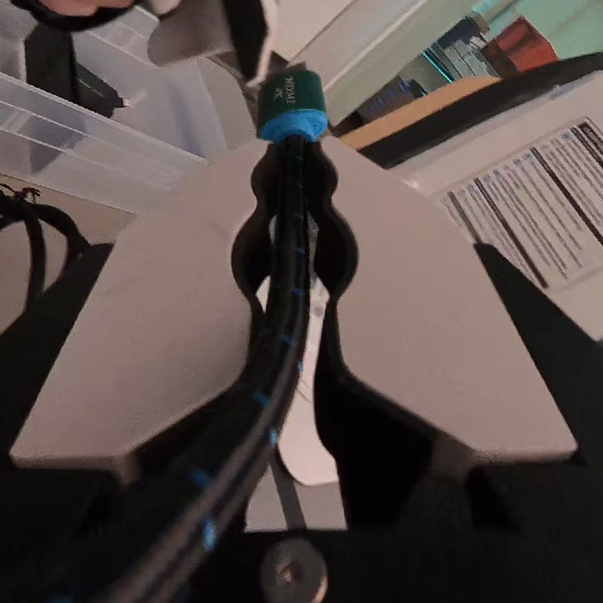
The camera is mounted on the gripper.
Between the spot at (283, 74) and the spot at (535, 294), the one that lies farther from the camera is the spot at (283, 74).
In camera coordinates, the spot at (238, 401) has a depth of 7.3 centimeters.
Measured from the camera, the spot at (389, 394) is 7.5 centimeters away.
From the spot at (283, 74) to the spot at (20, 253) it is 34.3 centimeters.
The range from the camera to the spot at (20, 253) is 42.5 centimeters.
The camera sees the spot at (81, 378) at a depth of 7.7 centimeters.
